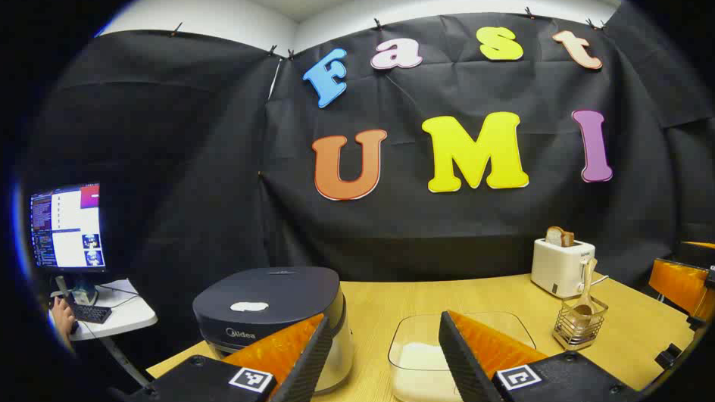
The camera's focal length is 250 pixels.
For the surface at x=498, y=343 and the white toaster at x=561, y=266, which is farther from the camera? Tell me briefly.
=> The white toaster at x=561, y=266, by depth.
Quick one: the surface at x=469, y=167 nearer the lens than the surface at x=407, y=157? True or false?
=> true
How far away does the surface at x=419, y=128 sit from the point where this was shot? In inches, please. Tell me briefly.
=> 32.6 inches or so.
